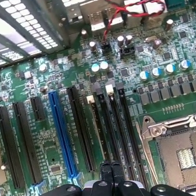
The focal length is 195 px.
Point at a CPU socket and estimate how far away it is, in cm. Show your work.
Location: (187, 156)
Endpoints: (179, 132), (194, 187)
Size in the image = √((194 − 179)² + (187 − 132)²) = 57 px
Actual size ≈ 5.6 cm
Distance = focal length × actual size ÷ size in the image = 195 × 5.6 ÷ 57 = 19.2 cm
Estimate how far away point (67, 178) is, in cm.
20.8
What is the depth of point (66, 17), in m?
0.185
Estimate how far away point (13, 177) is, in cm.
20.3
